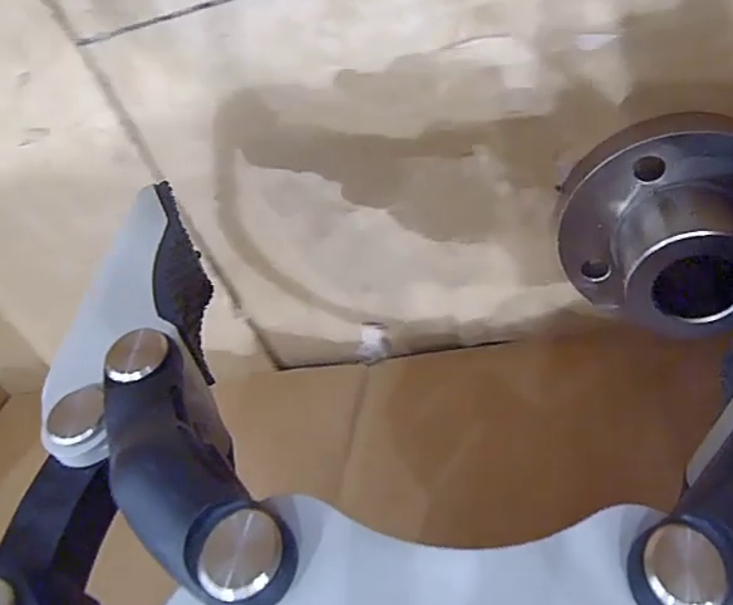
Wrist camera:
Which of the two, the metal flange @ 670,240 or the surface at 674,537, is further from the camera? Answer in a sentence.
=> Given the metal flange @ 670,240 and the surface at 674,537, the farther one from the lens is the metal flange @ 670,240.
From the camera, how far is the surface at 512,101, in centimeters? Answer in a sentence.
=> The depth of the surface at 512,101 is 11.7 cm.
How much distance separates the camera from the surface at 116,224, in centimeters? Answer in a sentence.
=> The z-distance from the camera to the surface at 116,224 is 17.4 cm.
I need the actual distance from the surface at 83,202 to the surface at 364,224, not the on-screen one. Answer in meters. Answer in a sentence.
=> The surface at 83,202 and the surface at 364,224 sit about 0.076 m from each other.
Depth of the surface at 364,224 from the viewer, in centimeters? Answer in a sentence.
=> The camera is separated from the surface at 364,224 by 15.3 cm.
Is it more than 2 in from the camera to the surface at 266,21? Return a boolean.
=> True
